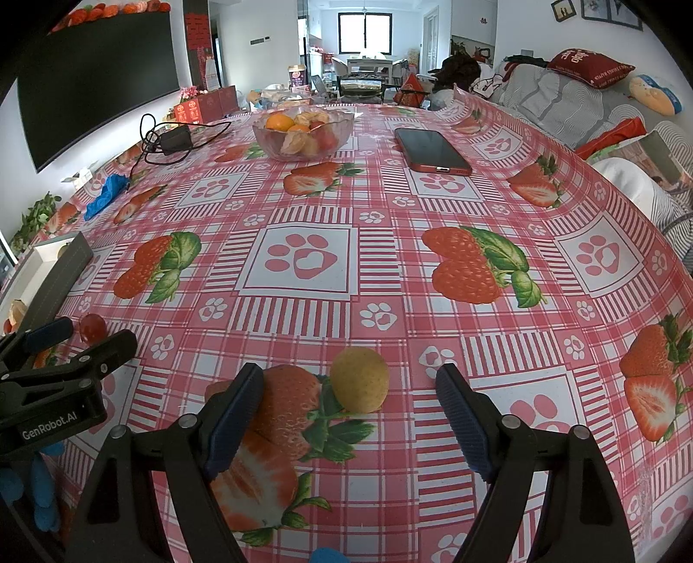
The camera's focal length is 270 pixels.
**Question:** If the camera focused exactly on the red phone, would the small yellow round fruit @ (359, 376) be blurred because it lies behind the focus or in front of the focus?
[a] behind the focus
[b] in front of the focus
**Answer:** [b] in front of the focus

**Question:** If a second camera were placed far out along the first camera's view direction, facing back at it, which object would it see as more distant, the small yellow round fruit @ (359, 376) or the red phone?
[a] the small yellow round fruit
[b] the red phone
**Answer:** [a] the small yellow round fruit

